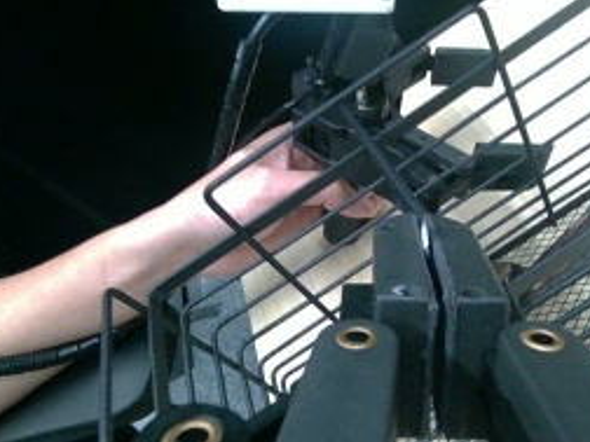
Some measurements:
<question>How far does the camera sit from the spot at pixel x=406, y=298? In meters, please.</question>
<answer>0.078 m</answer>
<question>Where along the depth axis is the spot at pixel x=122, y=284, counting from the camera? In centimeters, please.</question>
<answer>30.2 cm</answer>
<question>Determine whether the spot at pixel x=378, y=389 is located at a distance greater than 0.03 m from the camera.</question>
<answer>yep</answer>
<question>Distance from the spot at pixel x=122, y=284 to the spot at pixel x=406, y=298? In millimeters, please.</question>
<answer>252 mm</answer>
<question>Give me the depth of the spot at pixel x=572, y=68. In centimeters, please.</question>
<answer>31.2 cm</answer>
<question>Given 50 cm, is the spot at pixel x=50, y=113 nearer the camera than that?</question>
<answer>nope</answer>
